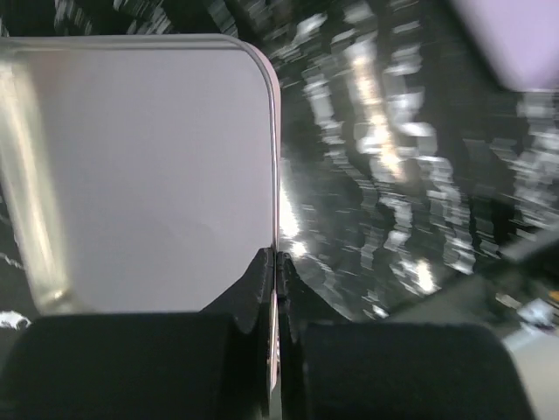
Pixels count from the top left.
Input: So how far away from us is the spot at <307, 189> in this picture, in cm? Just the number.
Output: 31.2
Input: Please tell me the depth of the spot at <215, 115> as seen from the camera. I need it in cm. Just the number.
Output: 15.3
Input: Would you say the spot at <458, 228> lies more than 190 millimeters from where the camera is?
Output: yes
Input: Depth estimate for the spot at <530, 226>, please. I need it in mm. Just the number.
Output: 386
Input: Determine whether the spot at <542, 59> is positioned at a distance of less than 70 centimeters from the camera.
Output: yes
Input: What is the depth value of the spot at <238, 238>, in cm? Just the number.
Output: 17.2
